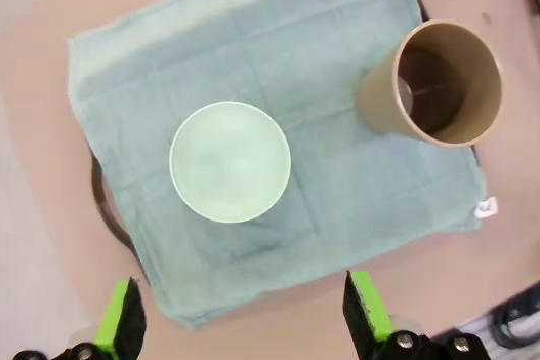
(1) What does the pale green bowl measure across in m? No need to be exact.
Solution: 0.12 m
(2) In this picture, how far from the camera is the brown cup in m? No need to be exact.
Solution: 0.35 m
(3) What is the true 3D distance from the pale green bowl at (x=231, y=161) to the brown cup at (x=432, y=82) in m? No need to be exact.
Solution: 0.23 m
